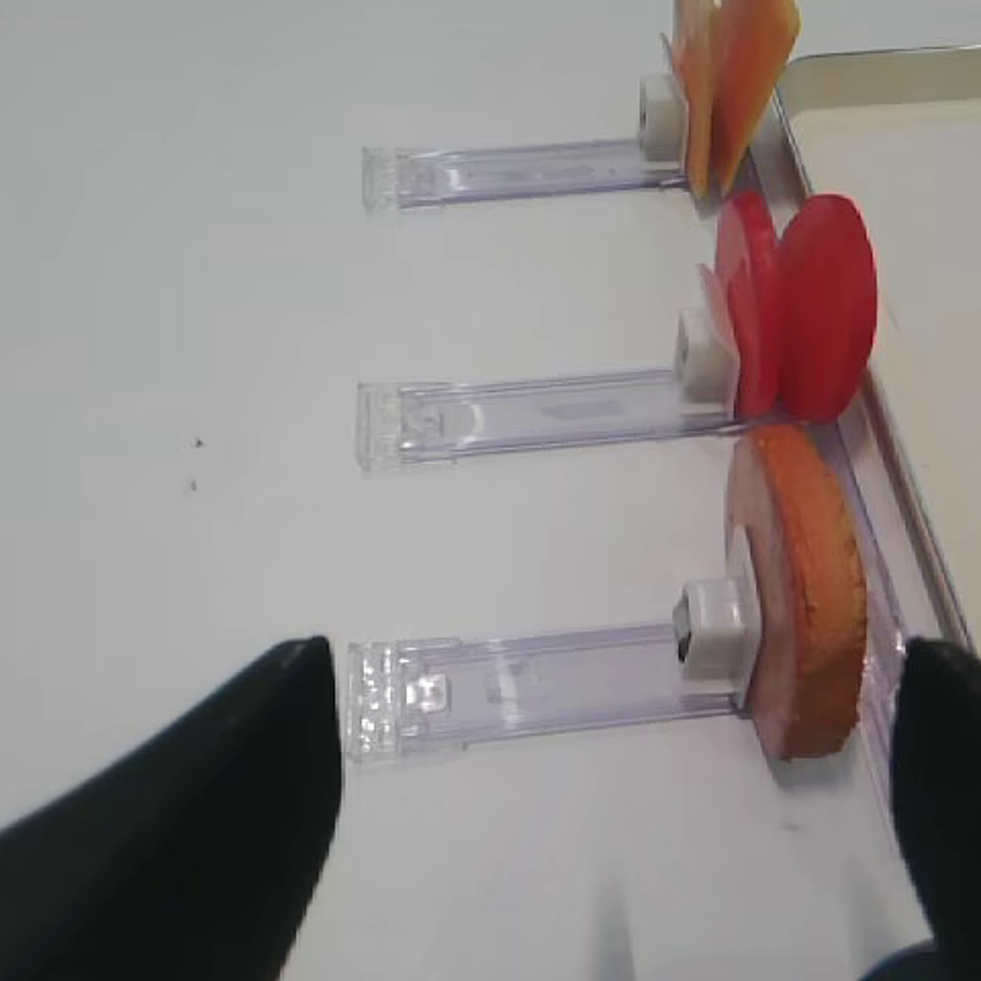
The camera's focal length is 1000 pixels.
L/R offset from the jaws to the tomato slice at (751, 276) - 50 mm to the right
end effector advance needed to reach the tomato slice at (751, 276) - 235 mm
